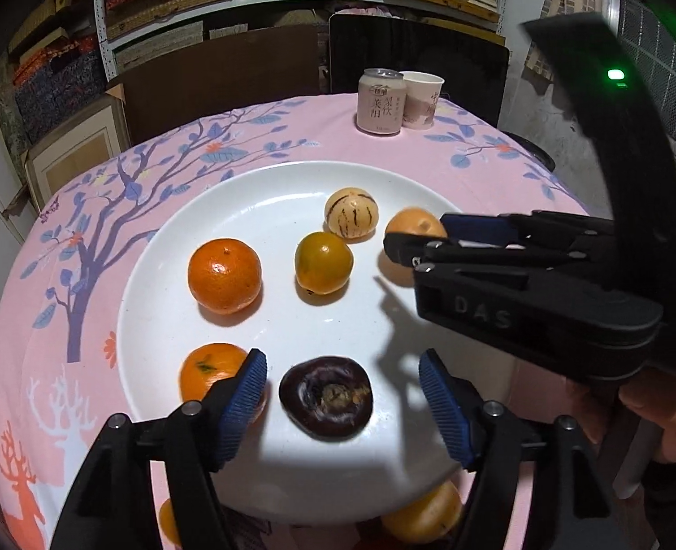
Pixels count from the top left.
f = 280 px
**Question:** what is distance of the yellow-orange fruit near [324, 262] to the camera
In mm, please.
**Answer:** 162 millimeters, roughly.

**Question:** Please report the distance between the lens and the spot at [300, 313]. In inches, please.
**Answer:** I'd estimate 6.9 inches.

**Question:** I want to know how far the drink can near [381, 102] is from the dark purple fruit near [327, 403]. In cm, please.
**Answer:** roughly 34.8 centimeters

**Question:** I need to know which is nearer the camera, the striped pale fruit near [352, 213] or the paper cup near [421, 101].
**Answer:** The striped pale fruit.

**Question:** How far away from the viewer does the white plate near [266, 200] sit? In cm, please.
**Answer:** About 22.8 centimeters.

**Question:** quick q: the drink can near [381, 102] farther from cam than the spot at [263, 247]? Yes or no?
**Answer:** Yes.

